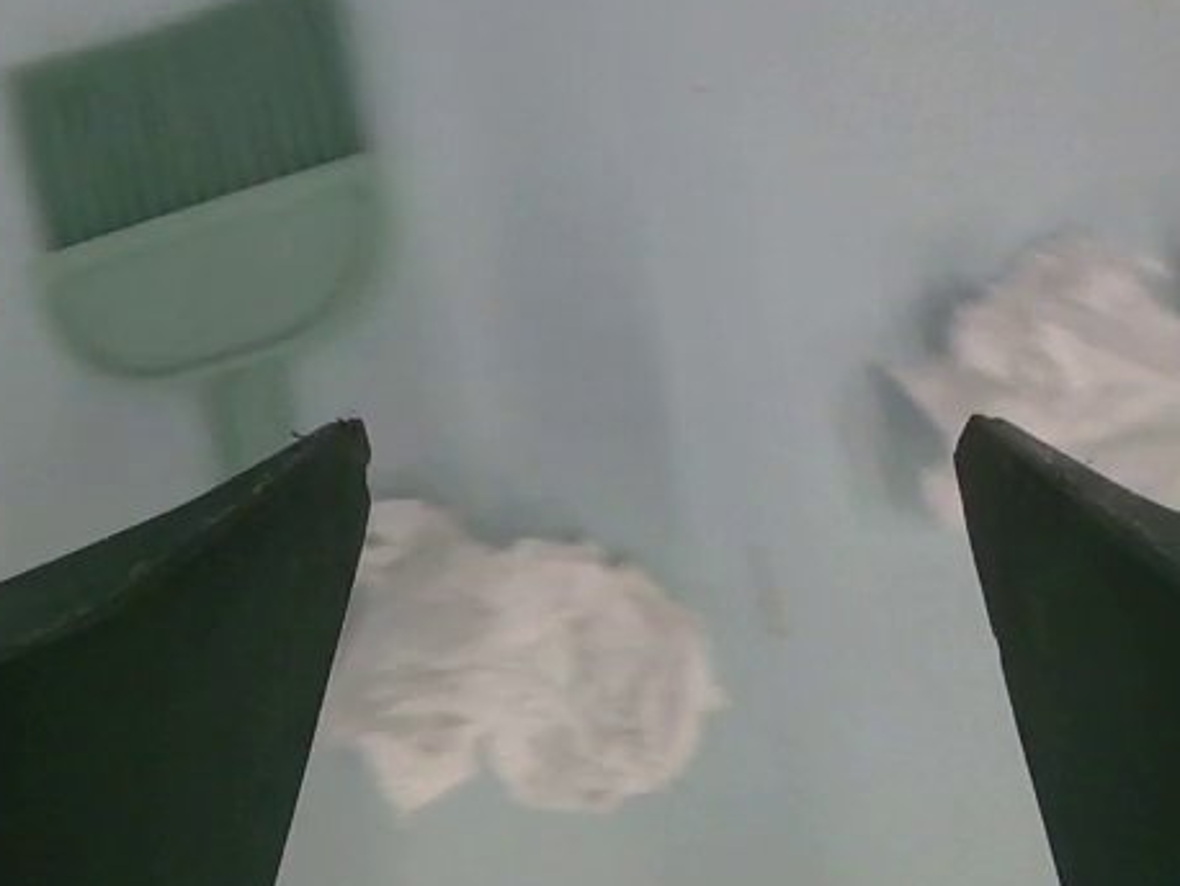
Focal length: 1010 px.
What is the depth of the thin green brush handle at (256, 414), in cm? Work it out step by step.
Actual span: about 2.5 cm
Opposite edges: (213, 423), (291, 407)
Span in the image = sqrt((291 - 213)^2 + (423 - 407)^2) = 80 px
Depth = focal length * actual span / span in the image = 1010 * 2.5 / 80 = 31.6 cm
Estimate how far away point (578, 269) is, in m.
0.297
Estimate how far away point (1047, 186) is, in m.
0.280
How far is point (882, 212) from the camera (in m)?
0.286
